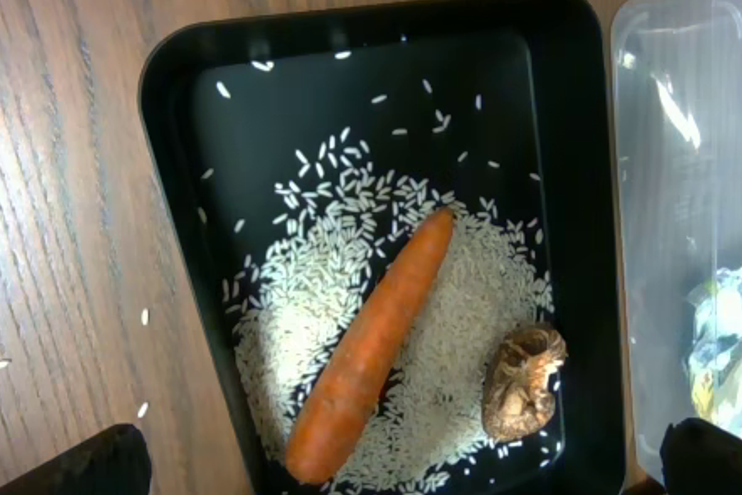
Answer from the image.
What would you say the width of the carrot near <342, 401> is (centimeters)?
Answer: 2.5
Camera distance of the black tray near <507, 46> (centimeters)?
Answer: 25.8
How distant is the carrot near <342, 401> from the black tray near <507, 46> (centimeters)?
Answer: 18.0
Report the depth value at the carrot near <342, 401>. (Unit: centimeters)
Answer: 23.5
